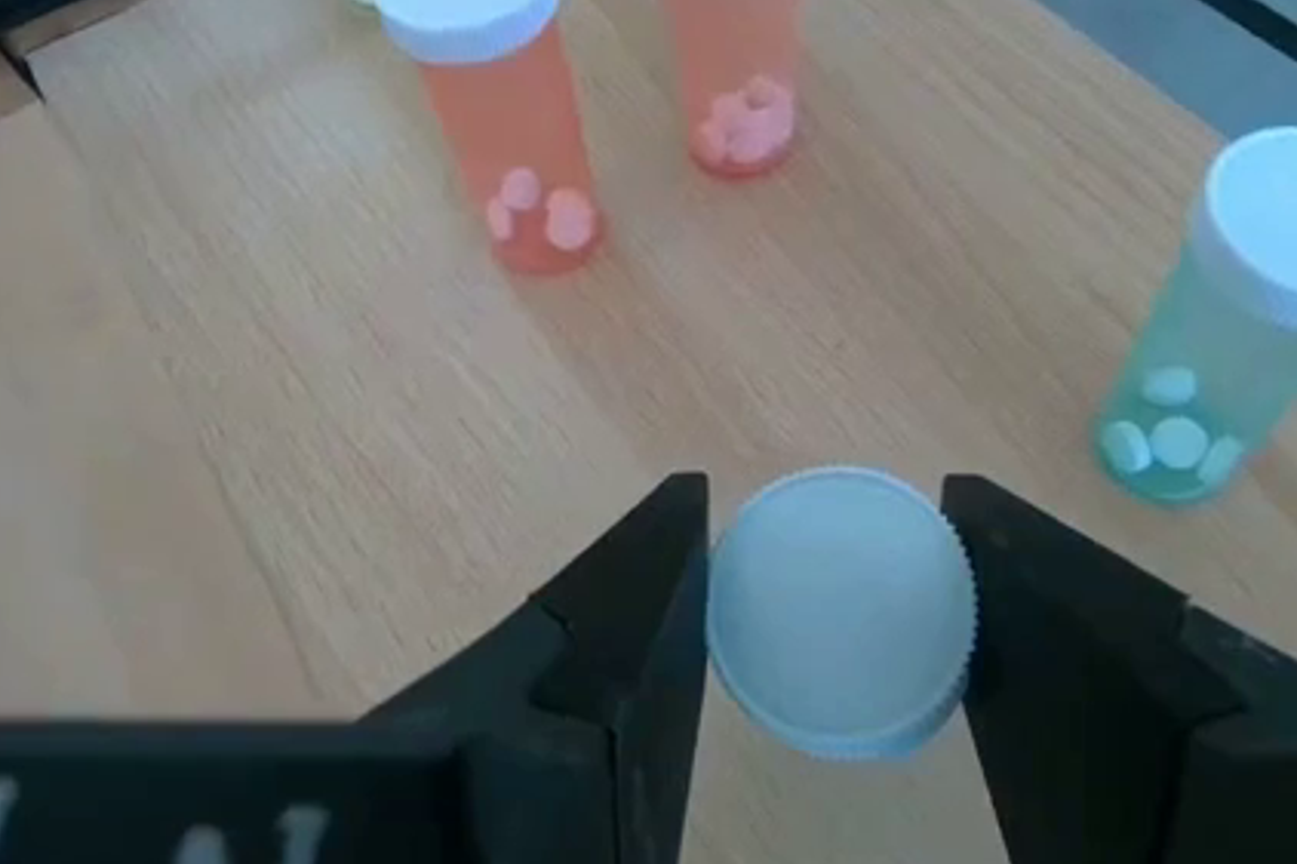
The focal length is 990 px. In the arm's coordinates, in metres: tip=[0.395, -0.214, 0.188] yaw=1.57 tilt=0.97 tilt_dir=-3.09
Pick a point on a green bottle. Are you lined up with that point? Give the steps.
Green bottle: at (828, 607)
Where the gripper would land if it went straight down: (823, 536)
Error right in the picture ~ -0.001 m
Error up in the picture ~ -0.014 m
Picture right, in the arm's axes = (cos(yaw), sin(yaw)) = (cos(1.57), sin(1.57)) = (0.001, 1.000)
Picture up, in the arm's axes = (-sin(yaw), cos(yaw)) = (-1.000, 0.001)
Move = error right * picture right + error up * picture up = -0.001 * (0.001, 1.000) + (-0.014) * (-1.000, 0.001) = (0.014, -0.001) m
Target = tip + move = (0.395, -0.214) + (0.014, -0.001) = (0.409, -0.215) m
Distance to move = sqrt(0.014**2 + (-0.001)**2) = 0.014 m
Lined up (within 0.02 m)? 0.014 < 0.02, so yes
